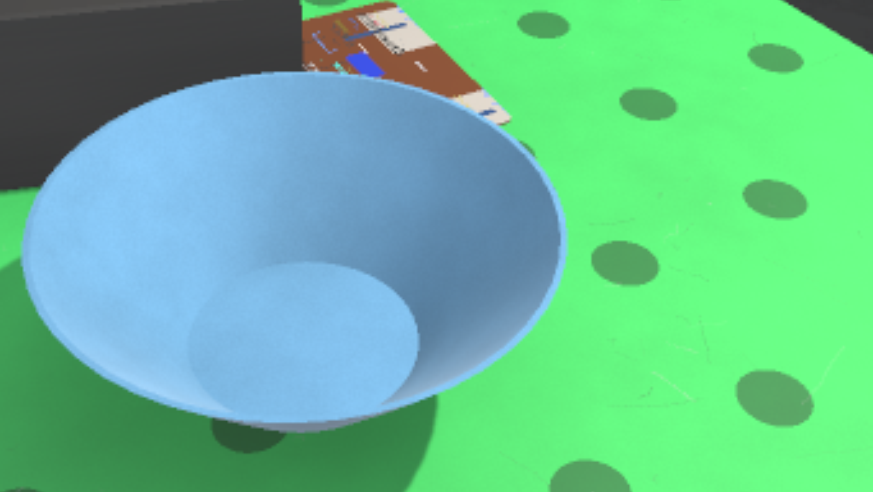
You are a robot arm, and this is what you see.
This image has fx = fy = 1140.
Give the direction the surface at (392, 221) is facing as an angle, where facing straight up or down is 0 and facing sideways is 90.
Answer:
~52°.
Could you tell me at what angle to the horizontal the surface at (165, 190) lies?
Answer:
~52°.
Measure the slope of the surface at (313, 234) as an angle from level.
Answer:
~52°.
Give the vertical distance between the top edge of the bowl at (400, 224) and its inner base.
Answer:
~40 mm.
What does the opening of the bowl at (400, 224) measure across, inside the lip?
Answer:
~121 mm.
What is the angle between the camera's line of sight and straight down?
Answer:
~49°.
